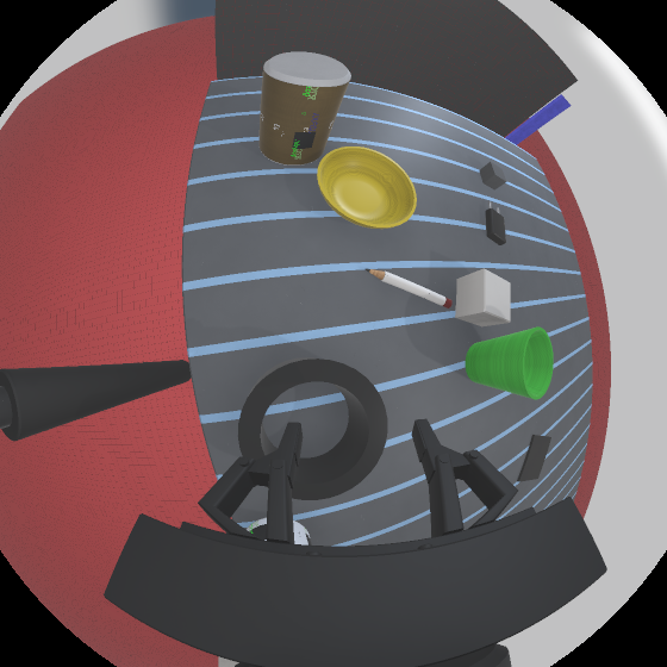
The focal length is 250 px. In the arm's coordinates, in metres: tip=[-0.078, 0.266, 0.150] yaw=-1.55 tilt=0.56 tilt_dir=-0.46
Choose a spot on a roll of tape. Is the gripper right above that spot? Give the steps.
Roll of tape: at (354, 442)
Spot straight below the gripper: (321, 398)
Offset right in the image ≈ 0.020 m
Offset up in the image ≈ -0.033 m
Image right, in the arm's axes = (cos(yaw), sin(yaw)) = (cos(-1.55), sin(-1.55)) = (0.021, -1.000)
Image up, in the arm's axes = (-sin(yaw), cos(yaw)) = (1.000, 0.021)
Move = offset right × image right + offset up × image up = 0.020 × (0.021, -1.000) + (-0.033) × (1.000, 0.021) = (-0.033, -0.021) m
New position = tip + move = (-0.078, 0.266) + (-0.033, -0.021) = (-0.111, 0.245) m
Length of the move = √((-0.033)² + (-0.021)²) = 0.039 m
Lined up (within 0.02 m)? 0.039 ≥ 0.02, so no
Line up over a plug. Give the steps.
Plug: at (494, 225)
Spot straight below the gripper: (321, 398)
Offset right in the image ≈ 0.239 m
Offset up in the image ≈ 0.207 m
Image right, in the arm's axes = (cos(yaw), sin(yaw)) = (cos(-1.55), sin(-1.55)) = (0.021, -1.000)
Image up, in the arm's axes = (-sin(yaw), cos(yaw)) = (1.000, 0.021)
Move = offset right × image right + offset up × image up = 0.239 × (0.021, -1.000) + 0.207 × (1.000, 0.021) = (0.212, -0.235) m
New position = tip + move = (-0.078, 0.266) + (0.212, -0.235) = (0.134, 0.031) m
Length of the move = √(0.212² + (-0.235)²) = 0.316 m
Lined up already (within 0.02 m)? 0.316 ≥ 0.02, so no
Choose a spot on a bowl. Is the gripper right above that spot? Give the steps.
Bowl: at (366, 187)
Spot straight below the gripper: (321, 398)
Offset right in the image ≈ 0.048 m
Offset up in the image ≈ 0.214 m
Image right, in the arm's axes = (cos(yaw), sin(yaw)) = (cos(-1.55), sin(-1.55)) = (0.021, -1.000)
Image up, in the arm's axes = (-sin(yaw), cos(yaw)) = (1.000, 0.021)
Move = offset right × image right + offset up × image up = 0.048 × (0.021, -1.000) + 0.214 × (1.000, 0.021) = (0.215, -0.044) m
New position = tip + move = (-0.078, 0.266) + (0.215, -0.044) = (0.137, 0.222) m
Length of the move = √(0.215² + (-0.044)²) = 0.219 m
Lined up (within 0.02 m)? 0.219 ≥ 0.02, so no
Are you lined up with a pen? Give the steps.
Pen: at (411, 287)
Spot straight below the gripper: (321, 398)
Offset right in the image ≈ 0.087 m
Offset up in the image ≈ 0.101 m
Image right, in the arm's axes = (cos(yaw), sin(yaw)) = (cos(-1.55), sin(-1.55)) = (0.021, -1.000)
Image up, in the arm's axes = (-sin(yaw), cos(yaw)) = (1.000, 0.021)
Move = offset right × image right + offset up × image up = 0.087 × (0.021, -1.000) + 0.101 × (1.000, 0.021) = (0.103, -0.085) m
New position = tip + move = (-0.078, 0.266) + (0.103, -0.085) = (0.025, 0.181) m
Length of the move = √(0.103² + (-0.085)²) = 0.134 m
Lined up (within 0.02 m)? 0.134 ≥ 0.02, so no
